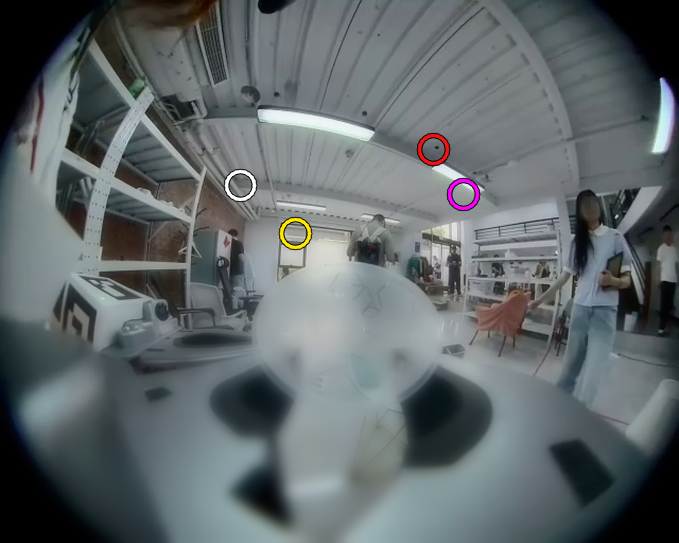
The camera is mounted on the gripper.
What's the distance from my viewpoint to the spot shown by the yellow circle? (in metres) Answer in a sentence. The spot shown by the yellow circle sits about 5.36 meters away.
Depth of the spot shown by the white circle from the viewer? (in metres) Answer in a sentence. I'd say 2.93 meters.
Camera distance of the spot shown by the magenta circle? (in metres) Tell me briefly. Somewhere near 2.95 meters.
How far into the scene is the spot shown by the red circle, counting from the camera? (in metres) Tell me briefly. Roughly 1.87 meters.
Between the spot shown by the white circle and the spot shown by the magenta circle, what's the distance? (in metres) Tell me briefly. About 5.00 meters apart.
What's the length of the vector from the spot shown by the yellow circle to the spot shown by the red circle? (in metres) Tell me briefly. Around 4.65 meters.
